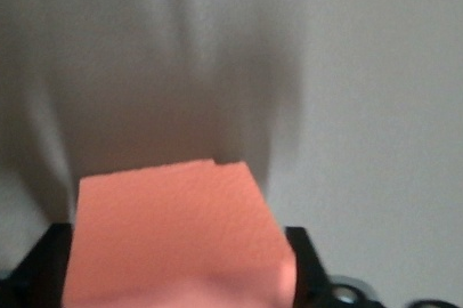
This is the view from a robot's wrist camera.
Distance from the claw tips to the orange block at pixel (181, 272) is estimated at 0.06 m.
